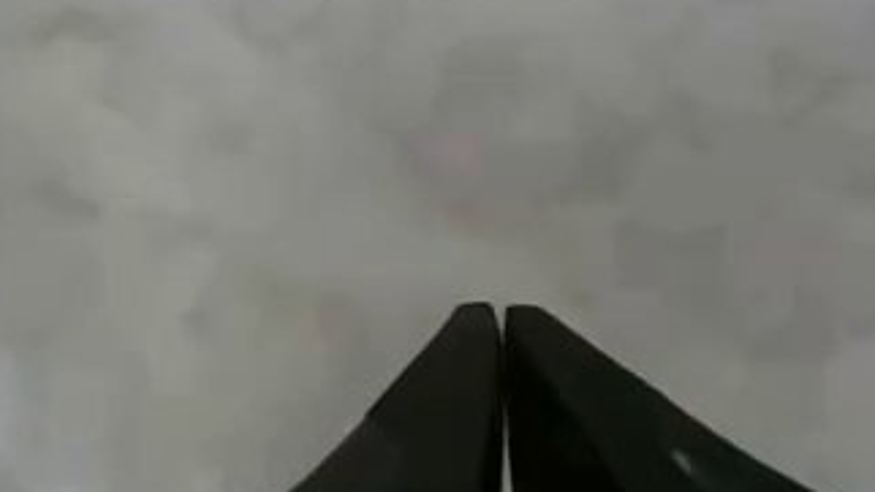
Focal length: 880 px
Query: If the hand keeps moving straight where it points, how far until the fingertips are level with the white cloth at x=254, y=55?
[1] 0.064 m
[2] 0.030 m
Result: 1
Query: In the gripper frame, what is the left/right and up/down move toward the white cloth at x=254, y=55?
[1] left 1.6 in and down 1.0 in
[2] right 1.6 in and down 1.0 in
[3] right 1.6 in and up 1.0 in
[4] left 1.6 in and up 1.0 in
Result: 4
